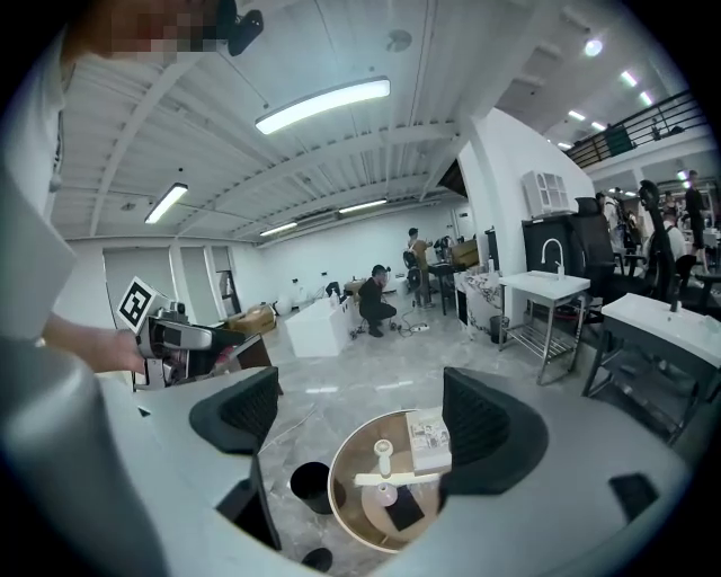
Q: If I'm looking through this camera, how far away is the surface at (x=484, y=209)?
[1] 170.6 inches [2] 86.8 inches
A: [2]
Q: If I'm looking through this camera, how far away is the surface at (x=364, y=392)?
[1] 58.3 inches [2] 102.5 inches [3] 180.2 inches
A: [1]
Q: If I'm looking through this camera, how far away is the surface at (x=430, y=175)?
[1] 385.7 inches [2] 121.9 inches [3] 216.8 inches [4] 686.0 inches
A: [2]
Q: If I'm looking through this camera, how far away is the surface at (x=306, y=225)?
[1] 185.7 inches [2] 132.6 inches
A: [1]
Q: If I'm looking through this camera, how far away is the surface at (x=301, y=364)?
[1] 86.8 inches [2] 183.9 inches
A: [1]
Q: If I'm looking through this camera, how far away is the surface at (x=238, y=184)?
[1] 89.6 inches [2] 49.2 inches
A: [1]
